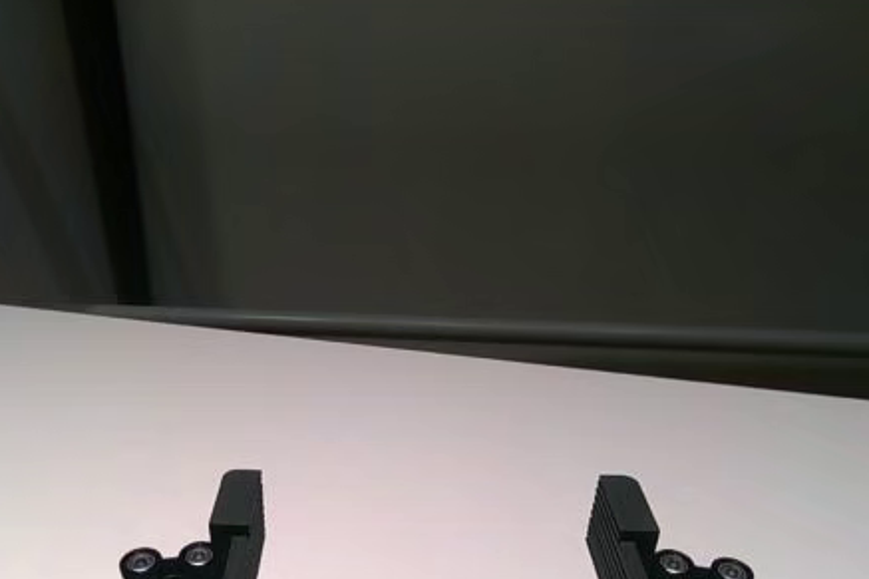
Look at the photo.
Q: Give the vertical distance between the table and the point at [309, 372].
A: Its height is 0 millimeters.
